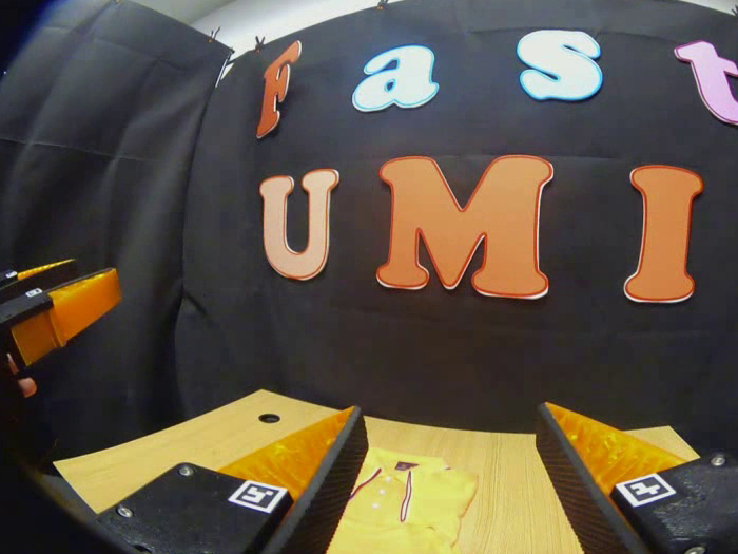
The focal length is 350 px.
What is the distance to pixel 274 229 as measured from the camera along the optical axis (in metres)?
0.868

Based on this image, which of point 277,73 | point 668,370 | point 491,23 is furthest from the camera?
point 277,73

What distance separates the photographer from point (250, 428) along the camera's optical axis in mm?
661

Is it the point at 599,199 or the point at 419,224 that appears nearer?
the point at 599,199

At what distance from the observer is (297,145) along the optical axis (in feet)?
2.716

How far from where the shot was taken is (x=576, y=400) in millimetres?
569

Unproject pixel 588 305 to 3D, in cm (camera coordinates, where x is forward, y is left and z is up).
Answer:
(54.1, -41.0, -6.7)

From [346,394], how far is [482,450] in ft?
1.210

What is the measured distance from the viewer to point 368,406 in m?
0.790

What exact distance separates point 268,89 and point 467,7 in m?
0.637

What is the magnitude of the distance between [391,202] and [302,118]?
1.314ft

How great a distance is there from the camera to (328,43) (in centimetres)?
78.8

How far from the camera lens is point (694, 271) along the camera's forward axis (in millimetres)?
430

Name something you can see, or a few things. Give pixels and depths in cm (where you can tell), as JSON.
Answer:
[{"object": "yellow shirt", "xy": [397, 539]}, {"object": "pale wooden tabletop", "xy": [523, 508], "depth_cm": 36.6}]

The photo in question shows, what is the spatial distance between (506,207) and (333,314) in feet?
1.570

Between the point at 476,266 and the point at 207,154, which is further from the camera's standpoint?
the point at 207,154

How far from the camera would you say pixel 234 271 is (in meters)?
0.890

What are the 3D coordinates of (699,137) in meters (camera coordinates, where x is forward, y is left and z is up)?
(0.383, -0.656, 0.328)
